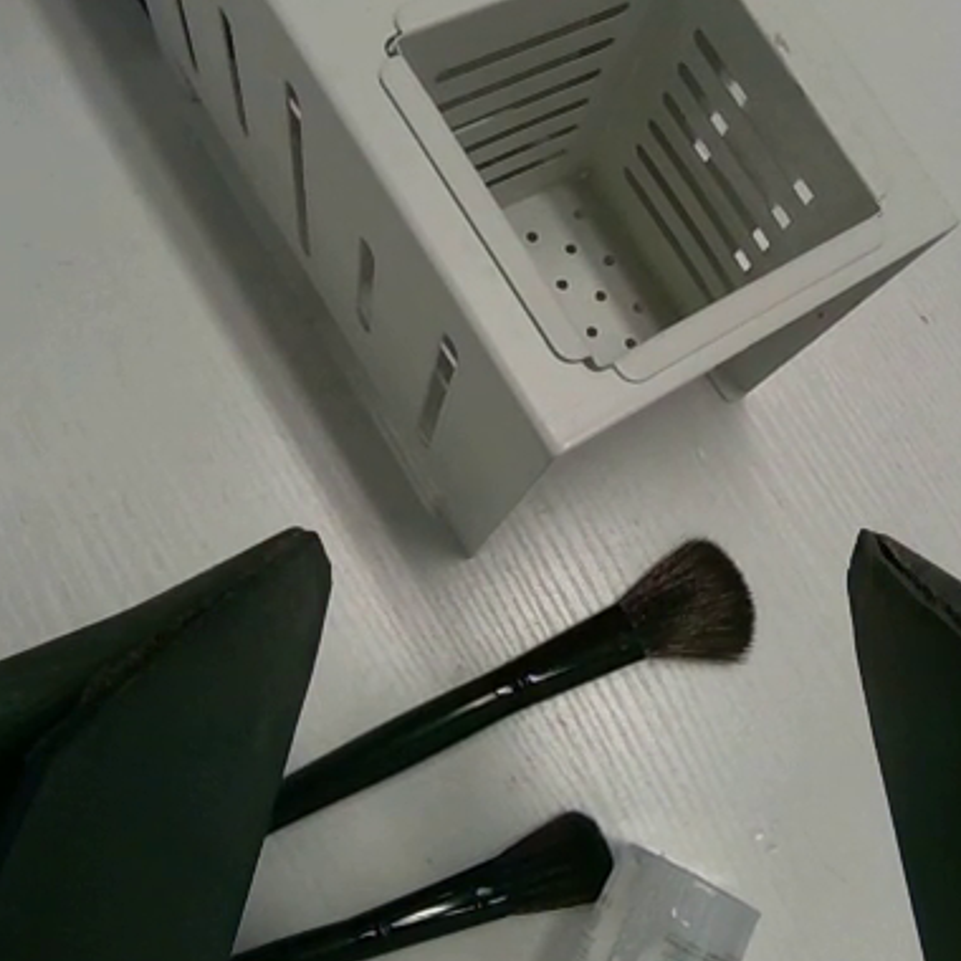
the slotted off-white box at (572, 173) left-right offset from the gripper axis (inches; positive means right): -0.5
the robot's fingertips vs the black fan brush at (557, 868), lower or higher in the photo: higher
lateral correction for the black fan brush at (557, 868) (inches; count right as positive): -0.5
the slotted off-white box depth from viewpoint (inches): 12.0
